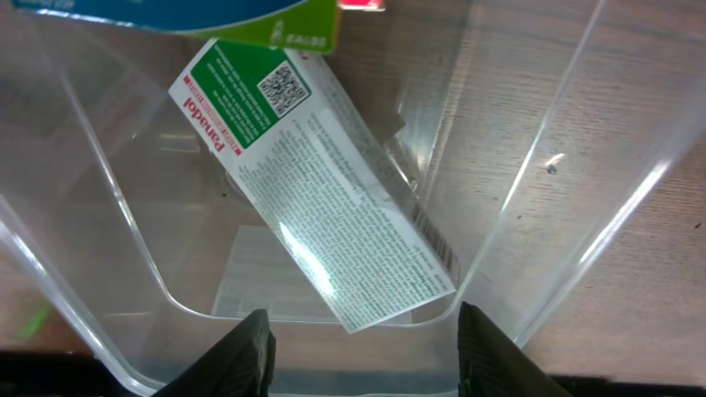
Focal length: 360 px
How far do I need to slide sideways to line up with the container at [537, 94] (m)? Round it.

right by 0.08 meters

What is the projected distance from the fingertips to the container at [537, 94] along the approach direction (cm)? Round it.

about 9 centimeters

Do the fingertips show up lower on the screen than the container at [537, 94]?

yes

